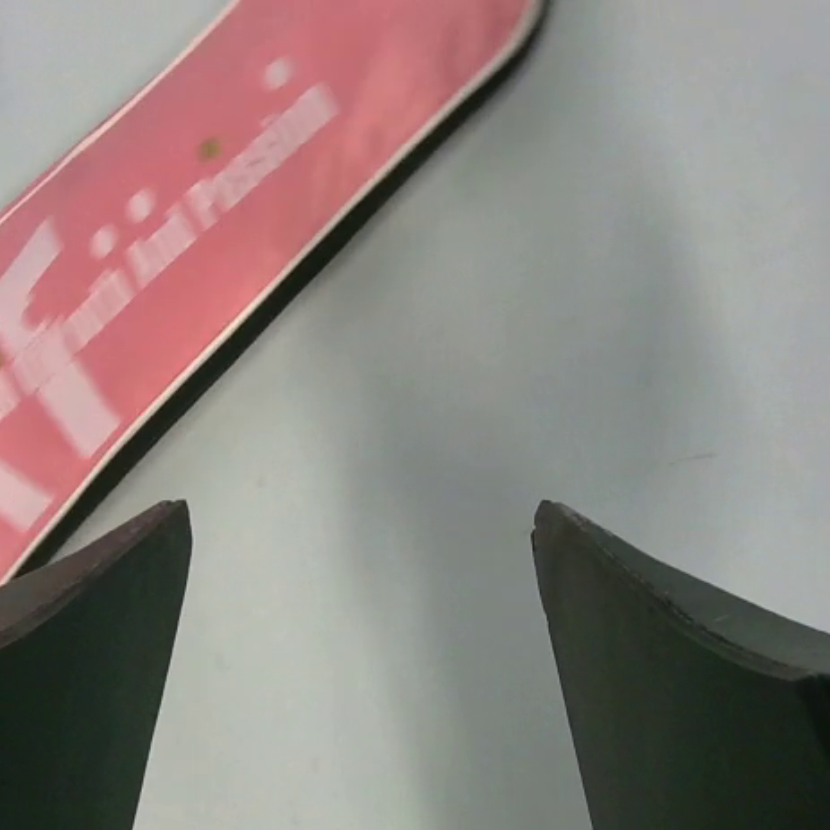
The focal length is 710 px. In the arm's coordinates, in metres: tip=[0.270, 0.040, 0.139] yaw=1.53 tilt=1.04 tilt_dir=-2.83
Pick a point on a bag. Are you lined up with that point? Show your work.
Bag: at (144, 235)
Where the gripper would land if it went straight down: (538, 486)
Offset right in the image ≈ -0.168 m
Offset up in the image ≈ 0.113 m
Image right, in the arm's axes = (cos(yaw), sin(yaw)) = (cos(1.53), sin(1.53)) = (0.041, 0.999)
Image up, in the arm's axes = (-sin(yaw), cos(yaw)) = (-0.999, 0.041)
Move = offset right × image right + offset up × image up = -0.168 × (0.041, 0.999) + 0.113 × (-0.999, 0.041) = (-0.120, -0.163) m
Target = tip + move = (0.270, 0.040) + (-0.120, -0.163) = (0.150, -0.123) m
Length of the move = √((-0.120)² + (-0.163)²) = 0.202 m
Lined up (within 0.02 m)? 0.202 ≥ 0.02, so no
